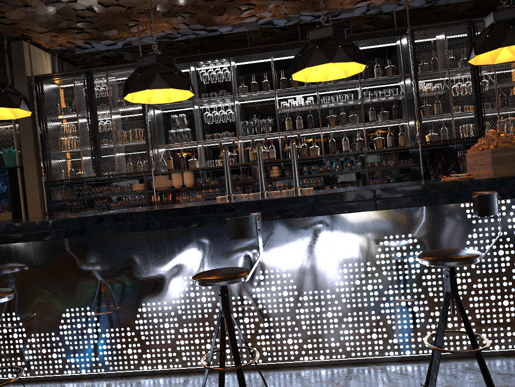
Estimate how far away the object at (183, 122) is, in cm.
629.2
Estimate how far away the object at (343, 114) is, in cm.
606.7
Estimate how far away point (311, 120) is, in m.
6.07
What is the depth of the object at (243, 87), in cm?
619.5
